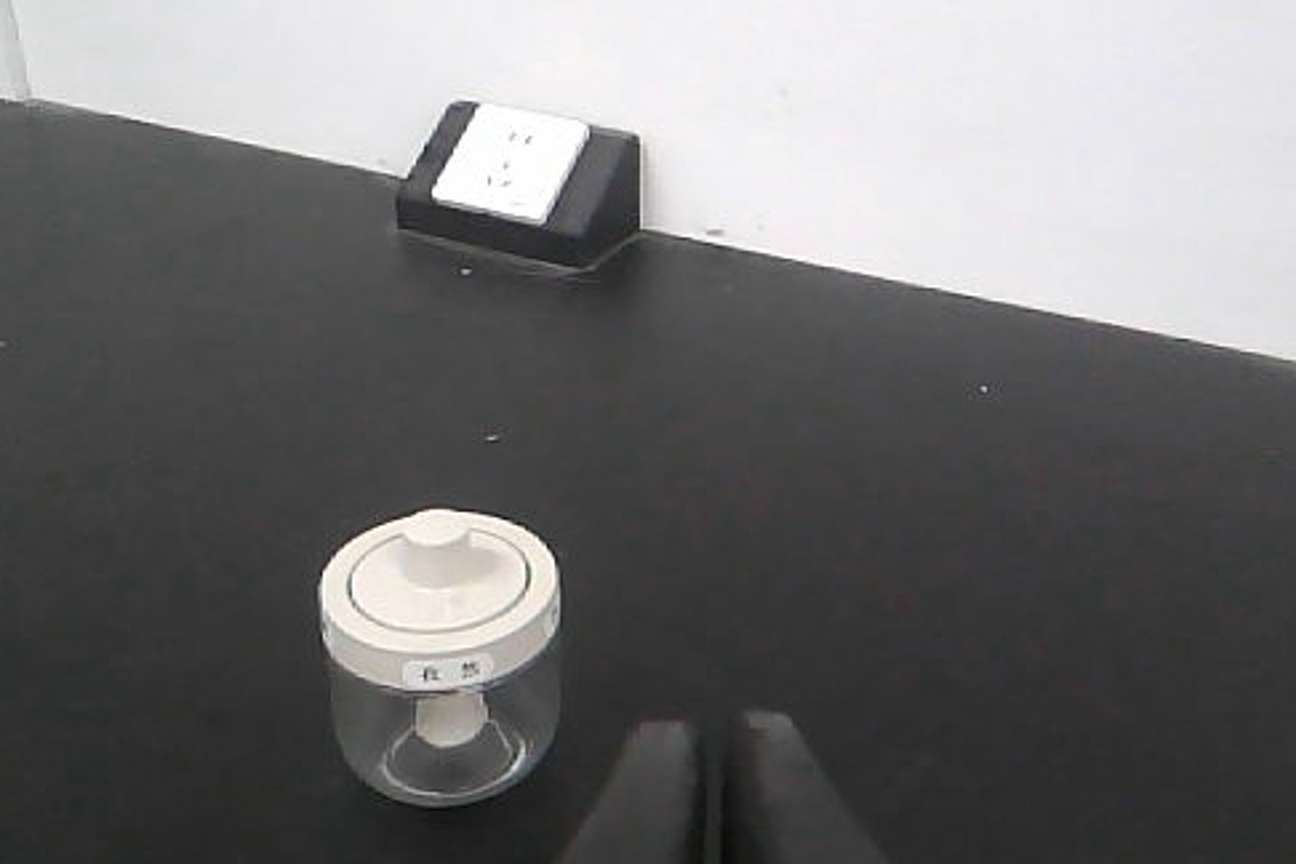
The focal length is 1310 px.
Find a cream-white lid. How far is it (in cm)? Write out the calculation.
Pixel: (444, 596)
Edge pixels: (321, 600), (558, 600)
Size in the image = 558 − 321 = 237 px
True size ≈ 7.8 cm
Distance = focal length × true size / size in the image = 1310 × 7.8 / 237 = 43.1 cm
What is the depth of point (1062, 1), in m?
0.762
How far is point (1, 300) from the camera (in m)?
0.798
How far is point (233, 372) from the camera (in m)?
0.738
